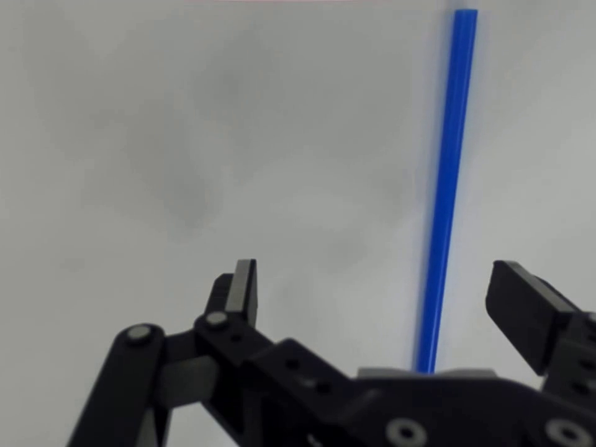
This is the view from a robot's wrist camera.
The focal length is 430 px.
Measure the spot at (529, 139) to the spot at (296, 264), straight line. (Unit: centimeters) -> 11.2 cm
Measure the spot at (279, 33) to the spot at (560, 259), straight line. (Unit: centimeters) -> 16.2 cm
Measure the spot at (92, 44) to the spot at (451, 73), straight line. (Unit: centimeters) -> 13.8 cm
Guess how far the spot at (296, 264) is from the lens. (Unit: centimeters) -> 19.1 cm
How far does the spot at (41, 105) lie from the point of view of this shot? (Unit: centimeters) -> 16.2 cm
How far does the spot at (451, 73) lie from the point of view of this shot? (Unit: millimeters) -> 169 mm
